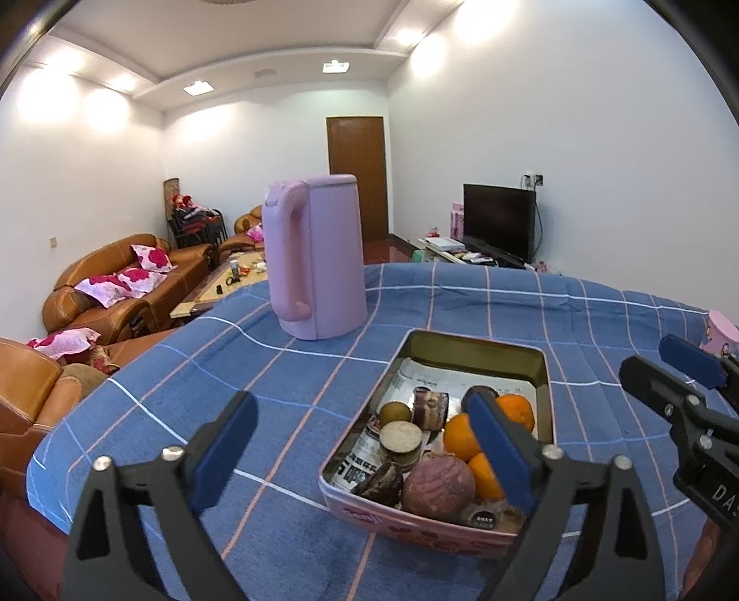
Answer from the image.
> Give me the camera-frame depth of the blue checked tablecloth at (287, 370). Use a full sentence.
The camera's distance to the blue checked tablecloth at (287, 370) comes out to 0.32 metres.
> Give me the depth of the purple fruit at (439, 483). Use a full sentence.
The camera's distance to the purple fruit at (439, 483) comes out to 0.14 metres.
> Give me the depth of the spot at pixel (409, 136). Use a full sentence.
The camera's distance to the spot at pixel (409, 136) comes out to 3.03 metres.
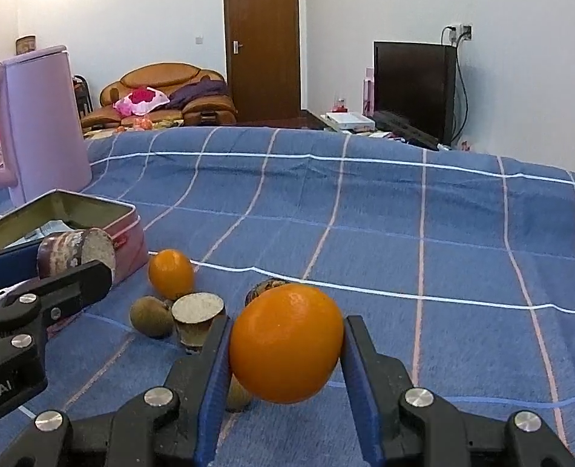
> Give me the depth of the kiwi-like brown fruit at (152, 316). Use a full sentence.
The camera's distance to the kiwi-like brown fruit at (152, 316) comes out to 0.22 metres.
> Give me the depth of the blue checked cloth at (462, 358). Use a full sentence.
The camera's distance to the blue checked cloth at (462, 358) comes out to 0.20 metres.
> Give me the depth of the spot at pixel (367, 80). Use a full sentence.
The camera's distance to the spot at pixel (367, 80) comes out to 2.23 metres.
